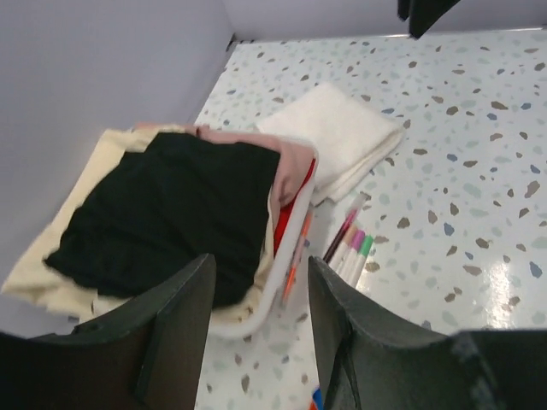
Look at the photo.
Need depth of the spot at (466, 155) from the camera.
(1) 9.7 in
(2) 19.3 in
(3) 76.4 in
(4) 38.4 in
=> 2
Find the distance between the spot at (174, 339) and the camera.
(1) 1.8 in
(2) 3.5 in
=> 2
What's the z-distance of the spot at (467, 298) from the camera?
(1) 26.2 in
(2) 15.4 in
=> 2
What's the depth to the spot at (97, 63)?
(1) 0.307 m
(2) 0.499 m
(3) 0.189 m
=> 2
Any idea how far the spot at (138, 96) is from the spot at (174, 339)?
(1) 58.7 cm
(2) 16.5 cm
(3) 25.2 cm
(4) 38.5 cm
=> 1
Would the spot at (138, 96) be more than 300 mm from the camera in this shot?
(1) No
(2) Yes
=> 2
